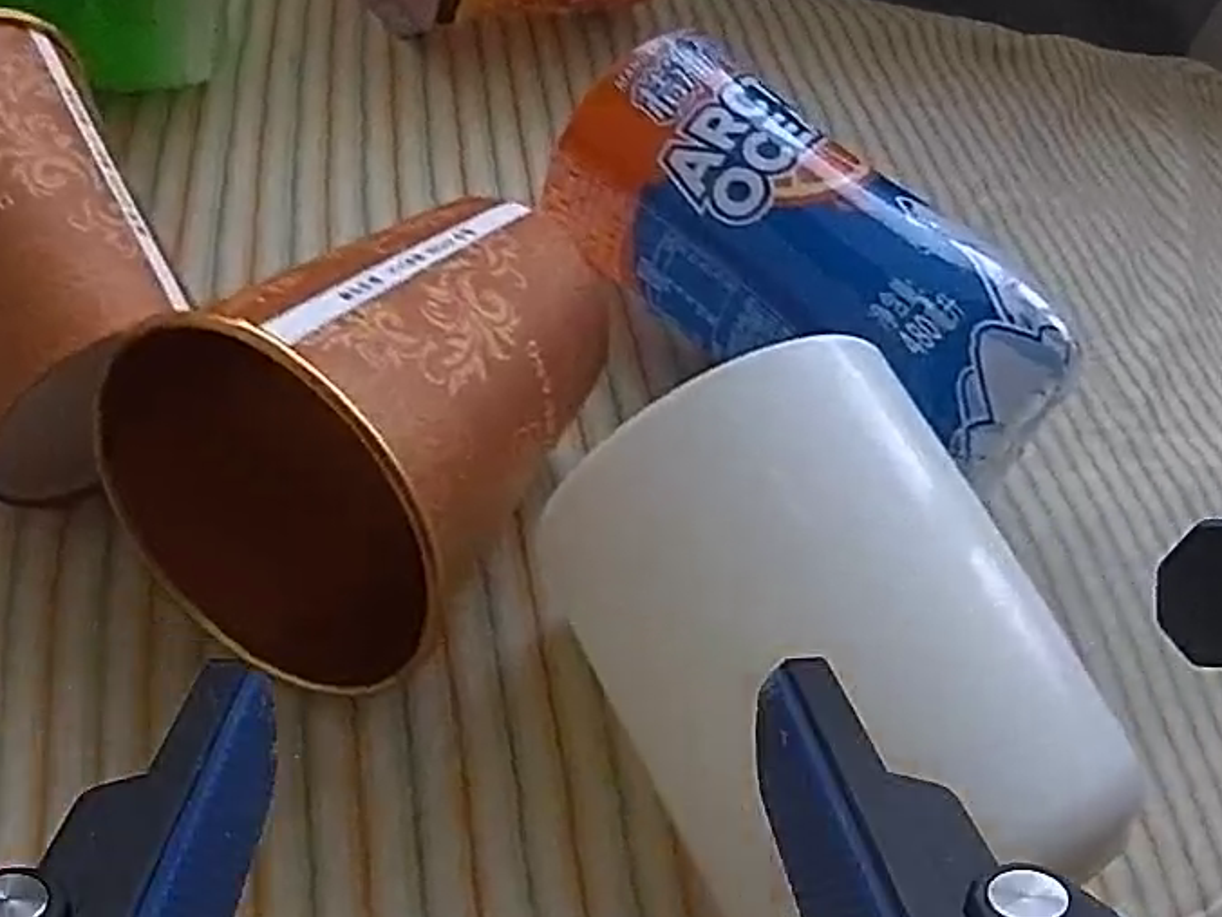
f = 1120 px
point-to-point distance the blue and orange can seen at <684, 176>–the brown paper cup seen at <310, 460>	10.3cm.
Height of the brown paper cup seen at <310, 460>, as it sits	7.0cm.
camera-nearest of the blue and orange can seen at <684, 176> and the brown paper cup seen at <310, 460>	The brown paper cup.
